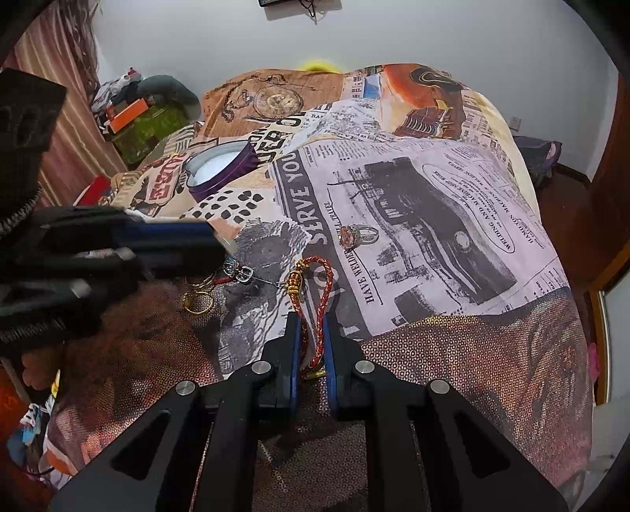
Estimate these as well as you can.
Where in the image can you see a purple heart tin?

column 221, row 167

